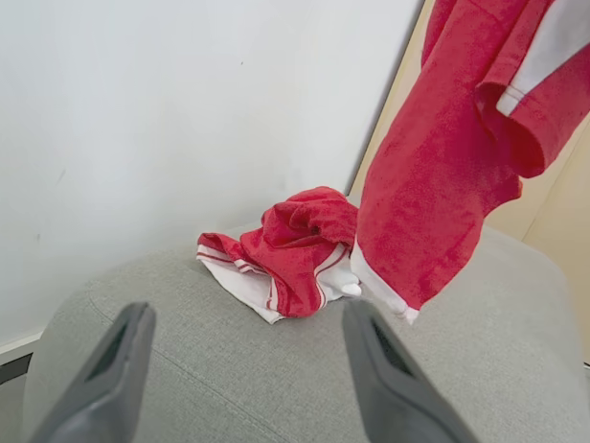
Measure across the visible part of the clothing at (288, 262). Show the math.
Physical span ≈ 12.1 cm
Opposite edges: (267, 210), (310, 314)
Apparent span = sqrt((310 - 267)^2 + (314 - 210)^2) = 113 px
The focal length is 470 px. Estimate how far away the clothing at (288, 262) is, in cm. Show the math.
Depth = focal length * physical span / apparent span = 470 * 12.1 / 113 = 50.3 cm
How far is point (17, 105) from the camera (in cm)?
56.8
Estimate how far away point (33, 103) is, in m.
0.58
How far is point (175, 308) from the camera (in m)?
0.46
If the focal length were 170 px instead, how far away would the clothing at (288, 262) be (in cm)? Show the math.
Depth = focal length * physical span / apparent span = 170 * 12.1 / 113 = 18.2 cm
